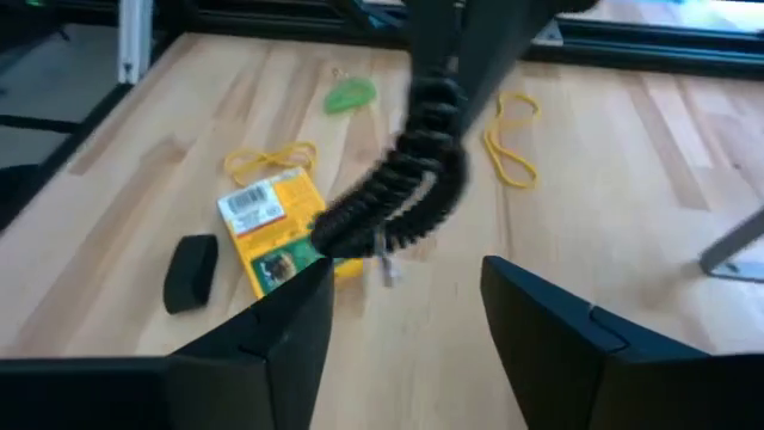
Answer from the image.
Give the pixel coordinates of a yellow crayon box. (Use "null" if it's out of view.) [269, 233]
